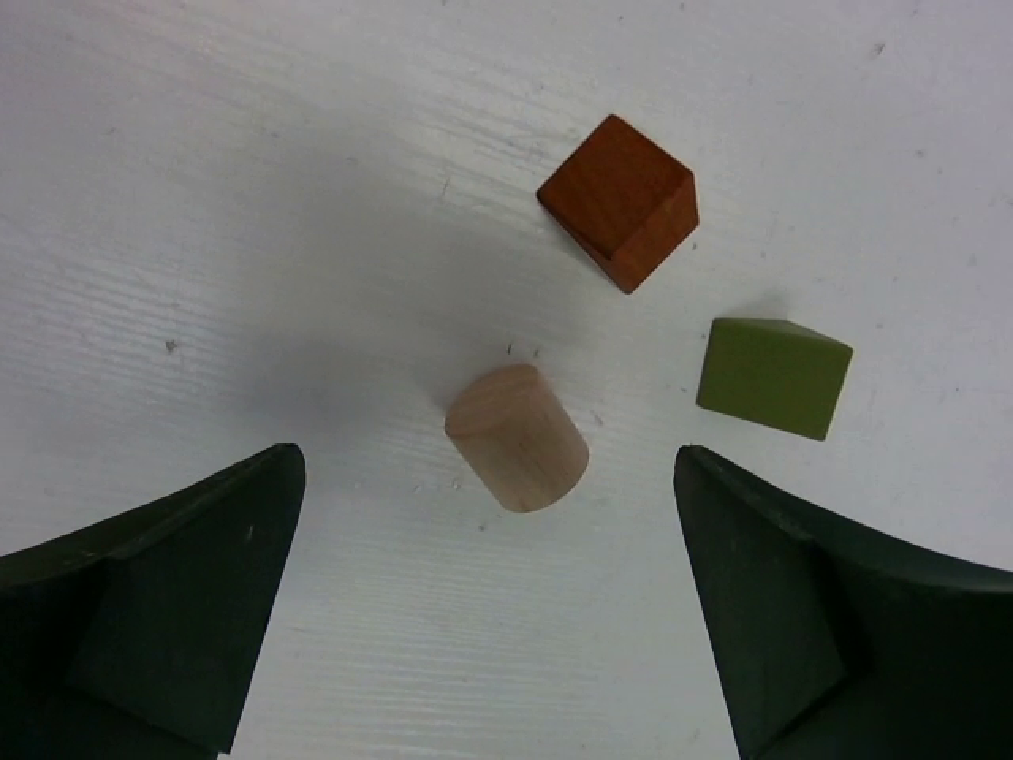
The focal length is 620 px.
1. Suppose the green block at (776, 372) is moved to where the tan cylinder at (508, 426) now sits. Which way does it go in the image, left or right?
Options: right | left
left
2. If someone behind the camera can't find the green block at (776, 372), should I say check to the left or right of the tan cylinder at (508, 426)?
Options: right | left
right
